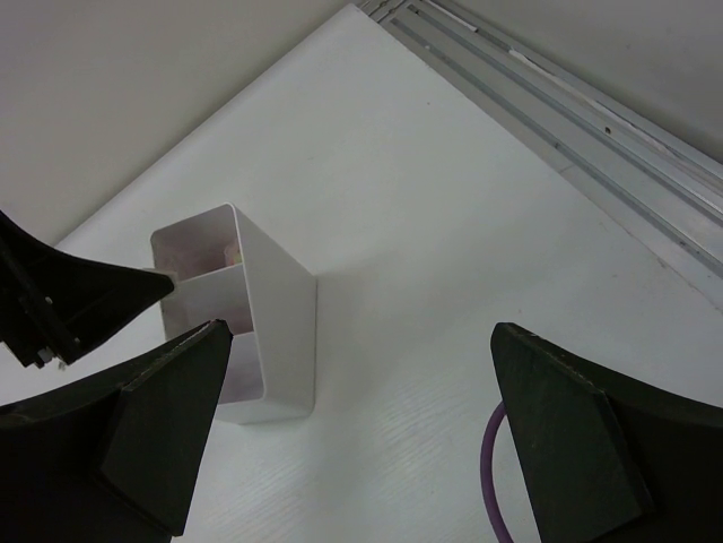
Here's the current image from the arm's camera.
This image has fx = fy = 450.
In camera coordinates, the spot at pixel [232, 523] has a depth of 0.38 meters.
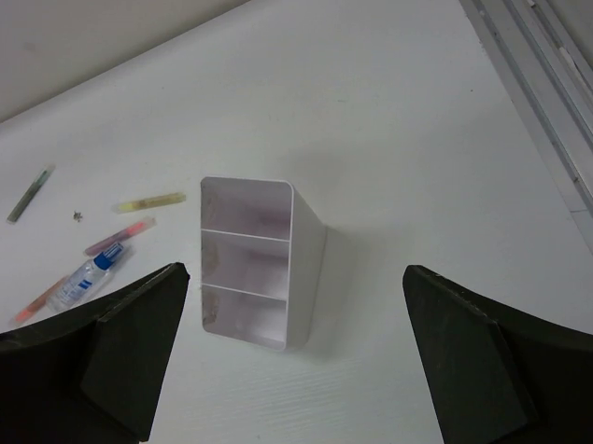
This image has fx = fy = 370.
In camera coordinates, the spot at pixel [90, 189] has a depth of 0.57 meters.
